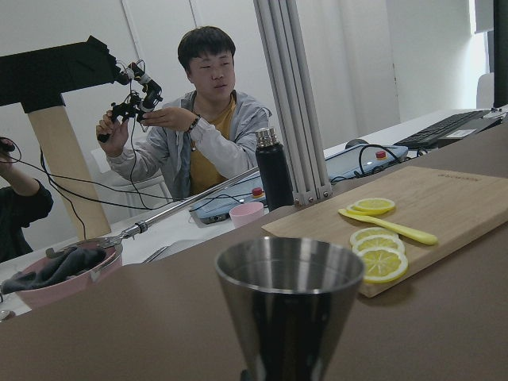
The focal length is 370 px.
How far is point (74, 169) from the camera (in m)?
1.061
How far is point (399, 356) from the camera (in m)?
0.299
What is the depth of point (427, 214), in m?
0.488
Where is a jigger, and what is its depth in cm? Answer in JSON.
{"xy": [294, 271], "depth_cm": 13.3}
